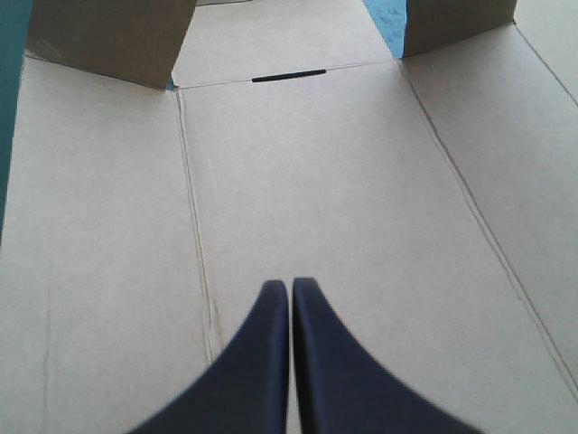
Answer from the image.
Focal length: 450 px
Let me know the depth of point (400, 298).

25.8 cm

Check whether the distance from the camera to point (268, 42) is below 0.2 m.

nope

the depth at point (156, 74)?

33.5 cm

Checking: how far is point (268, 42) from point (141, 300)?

23.9 cm

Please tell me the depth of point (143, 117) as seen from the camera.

33.0 cm

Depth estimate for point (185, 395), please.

6.9 cm

